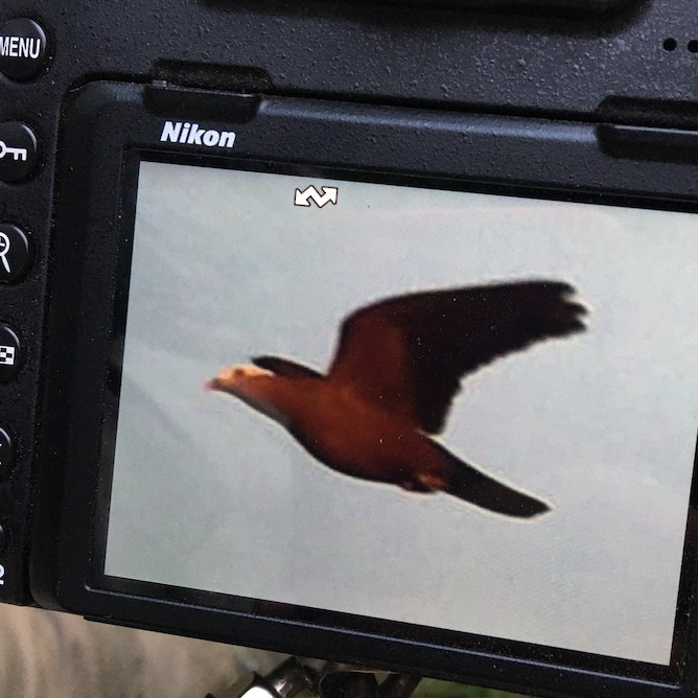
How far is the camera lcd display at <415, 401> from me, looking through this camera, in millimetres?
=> 186 millimetres
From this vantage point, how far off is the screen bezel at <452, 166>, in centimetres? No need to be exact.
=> 18 centimetres
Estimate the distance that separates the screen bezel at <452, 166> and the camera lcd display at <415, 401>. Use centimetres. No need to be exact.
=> 3 centimetres
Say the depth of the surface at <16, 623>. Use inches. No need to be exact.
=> 11 inches
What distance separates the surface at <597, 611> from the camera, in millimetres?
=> 185 millimetres
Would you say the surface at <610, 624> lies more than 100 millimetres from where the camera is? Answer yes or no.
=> Yes
